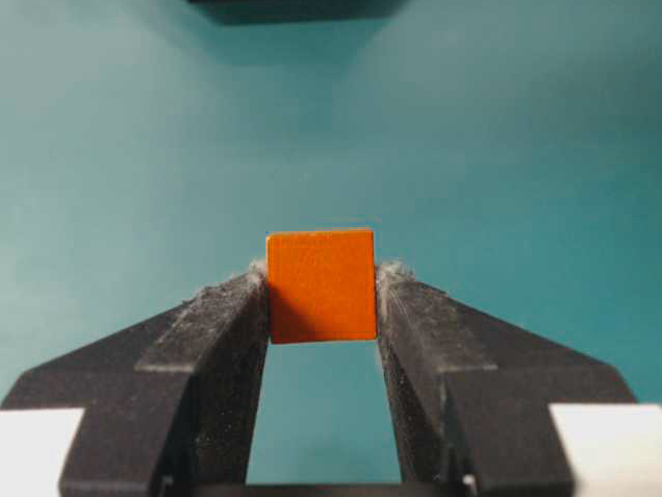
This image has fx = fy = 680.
> whether pixel (584, 249) is farther from the viewer than pixel (110, 450)
Yes.
> I need to know which of pixel (360, 61) and pixel (511, 384) is farther from the camera.
pixel (360, 61)
> What distance is pixel (545, 465) from the camera at in mm? Digits only.
74
> Please report the distance between the lens and pixel (87, 146). Answer in mm. Digits only.
304
> So how far away from us is pixel (593, 154) in this picture in mm? Digits only.
306
